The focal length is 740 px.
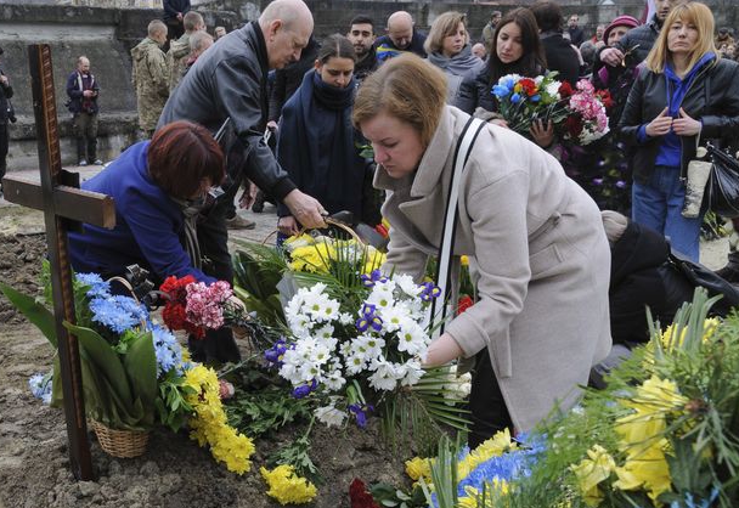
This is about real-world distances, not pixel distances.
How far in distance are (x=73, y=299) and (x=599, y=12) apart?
14.9m

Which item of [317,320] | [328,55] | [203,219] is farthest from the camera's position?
[328,55]

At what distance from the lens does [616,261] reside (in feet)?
9.42

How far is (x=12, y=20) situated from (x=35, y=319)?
8.73 meters

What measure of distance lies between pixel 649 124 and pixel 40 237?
14.0 ft

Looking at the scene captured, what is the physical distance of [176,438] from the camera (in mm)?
2529

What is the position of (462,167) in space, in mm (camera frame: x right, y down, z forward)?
(252, -236, 2007)

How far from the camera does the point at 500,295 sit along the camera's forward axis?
2.02 m

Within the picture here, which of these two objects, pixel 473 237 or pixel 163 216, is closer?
pixel 473 237

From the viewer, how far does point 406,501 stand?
249 centimetres

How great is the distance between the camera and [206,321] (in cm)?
231

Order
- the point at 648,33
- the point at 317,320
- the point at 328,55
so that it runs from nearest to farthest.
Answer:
the point at 317,320 < the point at 328,55 < the point at 648,33

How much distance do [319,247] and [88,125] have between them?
292 inches

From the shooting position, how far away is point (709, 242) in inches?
249

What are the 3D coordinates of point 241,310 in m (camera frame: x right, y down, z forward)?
(-0.43, 0.19, 2.48)

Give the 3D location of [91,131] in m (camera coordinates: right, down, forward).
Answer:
(-3.50, -1.54, 9.42)

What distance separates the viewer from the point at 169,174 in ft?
8.33

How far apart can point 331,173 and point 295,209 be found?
0.88 meters

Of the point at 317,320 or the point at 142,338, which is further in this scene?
the point at 142,338

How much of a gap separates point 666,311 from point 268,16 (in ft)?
7.28

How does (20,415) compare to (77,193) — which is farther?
(20,415)

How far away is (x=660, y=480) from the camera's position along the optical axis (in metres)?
0.81

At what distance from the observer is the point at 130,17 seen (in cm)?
1070
